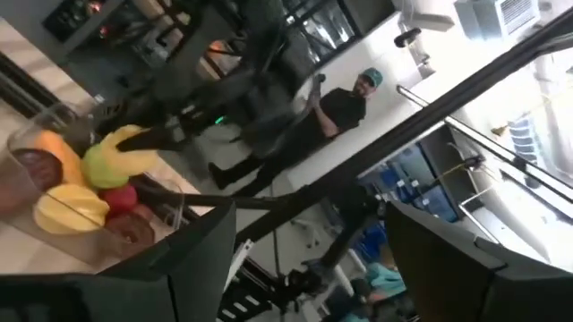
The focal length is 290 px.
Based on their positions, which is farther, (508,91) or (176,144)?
(508,91)

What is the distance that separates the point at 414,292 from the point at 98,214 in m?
0.487

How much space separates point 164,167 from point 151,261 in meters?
0.750

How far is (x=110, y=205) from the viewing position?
473 millimetres

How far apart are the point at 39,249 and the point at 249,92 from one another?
1.199ft

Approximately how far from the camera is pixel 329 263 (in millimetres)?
794

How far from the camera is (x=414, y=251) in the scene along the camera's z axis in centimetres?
8.6

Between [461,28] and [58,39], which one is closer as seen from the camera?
[58,39]

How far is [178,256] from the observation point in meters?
0.064

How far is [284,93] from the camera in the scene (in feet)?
1.329

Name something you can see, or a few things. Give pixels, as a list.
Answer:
- person [344,106]

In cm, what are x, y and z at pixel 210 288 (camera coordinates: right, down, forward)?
(-2.1, 3.4, 7.8)

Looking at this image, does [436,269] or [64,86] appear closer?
[436,269]

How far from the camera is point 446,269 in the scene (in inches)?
2.85

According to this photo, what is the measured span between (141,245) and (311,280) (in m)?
0.477

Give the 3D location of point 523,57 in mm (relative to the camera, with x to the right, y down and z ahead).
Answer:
(449, -203, 548)

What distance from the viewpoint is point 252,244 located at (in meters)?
0.696

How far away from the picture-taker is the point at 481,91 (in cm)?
57.0
